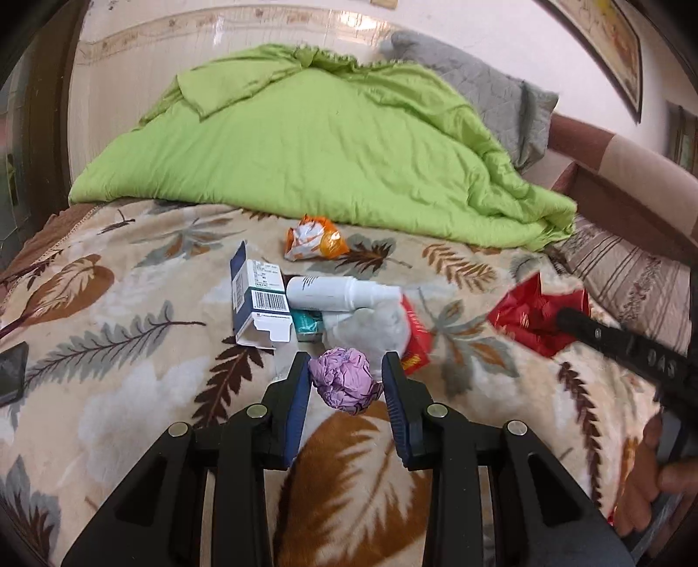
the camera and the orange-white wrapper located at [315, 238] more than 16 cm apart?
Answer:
Yes.
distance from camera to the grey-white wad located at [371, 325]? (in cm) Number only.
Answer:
18.5
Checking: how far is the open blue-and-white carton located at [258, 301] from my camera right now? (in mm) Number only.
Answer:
212
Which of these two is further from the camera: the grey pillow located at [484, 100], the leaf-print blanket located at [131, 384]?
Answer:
grey pillow
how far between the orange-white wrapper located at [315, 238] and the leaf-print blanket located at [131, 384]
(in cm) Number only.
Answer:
25.9
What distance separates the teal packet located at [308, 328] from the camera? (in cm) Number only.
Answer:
23.2
